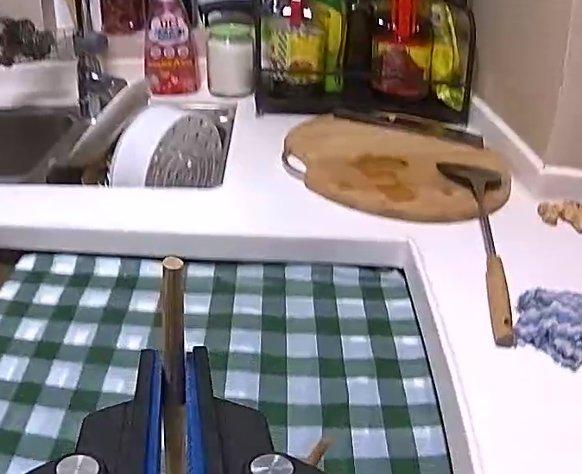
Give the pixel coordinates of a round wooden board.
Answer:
[380, 168]

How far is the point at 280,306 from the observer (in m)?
0.571

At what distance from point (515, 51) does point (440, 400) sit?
1.858 feet

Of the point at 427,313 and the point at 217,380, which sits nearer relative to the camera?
the point at 217,380

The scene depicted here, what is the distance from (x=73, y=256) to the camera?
61.8cm

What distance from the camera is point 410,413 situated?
0.460 m

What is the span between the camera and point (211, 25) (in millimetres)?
991

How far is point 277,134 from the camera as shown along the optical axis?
863mm

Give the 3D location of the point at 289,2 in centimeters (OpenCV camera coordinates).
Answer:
(1.2, -40.3, 86.0)

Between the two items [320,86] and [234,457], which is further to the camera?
[320,86]

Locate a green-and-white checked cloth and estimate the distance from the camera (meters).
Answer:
[257,328], 0.542 meters

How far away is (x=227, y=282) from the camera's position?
602 millimetres

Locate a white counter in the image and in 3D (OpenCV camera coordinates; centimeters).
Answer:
(560, 391), at (24.8, 13.3, 41.8)

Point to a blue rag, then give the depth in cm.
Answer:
[566,328], 45.1 cm

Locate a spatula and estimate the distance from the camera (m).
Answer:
[488, 243], 0.598 m

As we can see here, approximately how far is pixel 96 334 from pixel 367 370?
276mm

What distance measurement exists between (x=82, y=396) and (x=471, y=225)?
0.494 m

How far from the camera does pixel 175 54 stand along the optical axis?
0.969m

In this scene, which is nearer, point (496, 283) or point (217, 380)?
point (217, 380)

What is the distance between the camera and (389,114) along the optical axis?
911 millimetres

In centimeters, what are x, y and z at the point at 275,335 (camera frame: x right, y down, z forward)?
(-1.5, 9.9, 53.4)

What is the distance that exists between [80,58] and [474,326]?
31.92 inches
